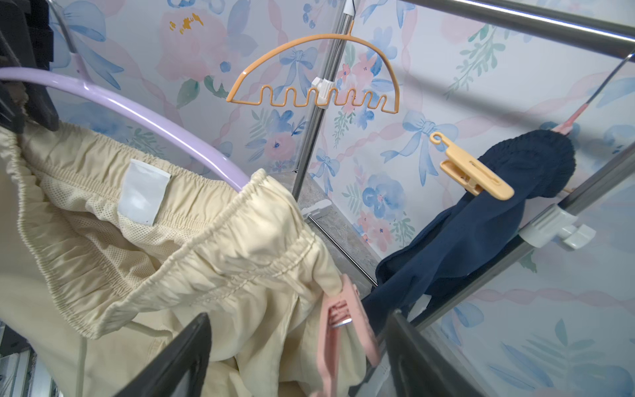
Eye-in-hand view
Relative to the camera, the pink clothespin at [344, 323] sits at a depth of 10.8 cm.
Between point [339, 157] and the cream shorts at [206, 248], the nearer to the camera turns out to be the cream shorts at [206, 248].
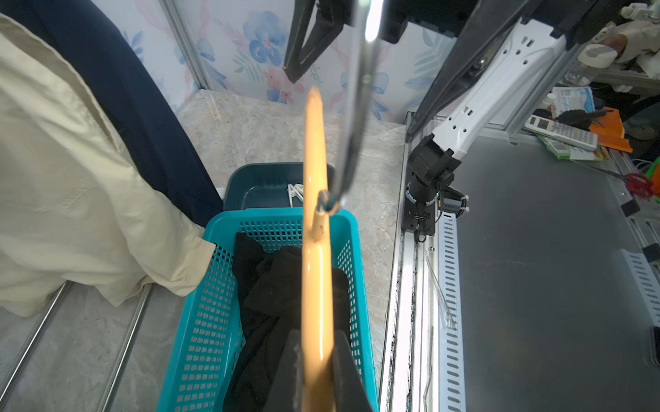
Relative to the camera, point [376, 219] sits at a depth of 53.3 cm.
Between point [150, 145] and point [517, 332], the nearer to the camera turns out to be point [150, 145].
